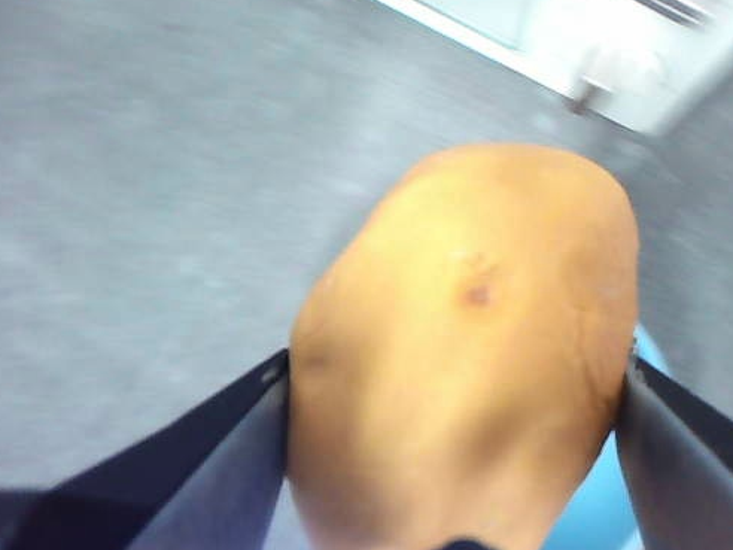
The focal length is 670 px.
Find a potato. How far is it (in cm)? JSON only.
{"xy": [461, 345], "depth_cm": 10.4}
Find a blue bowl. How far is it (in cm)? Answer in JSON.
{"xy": [593, 538], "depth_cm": 25.4}
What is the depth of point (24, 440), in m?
0.293
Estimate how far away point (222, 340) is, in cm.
30.1
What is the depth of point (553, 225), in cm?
11.3
